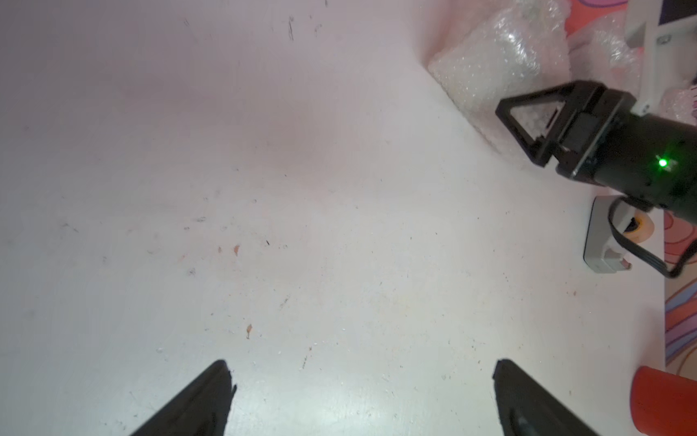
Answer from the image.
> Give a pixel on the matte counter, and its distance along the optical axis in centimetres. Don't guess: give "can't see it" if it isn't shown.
(264, 194), 24cm
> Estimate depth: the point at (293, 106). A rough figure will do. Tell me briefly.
About 26cm from the camera.
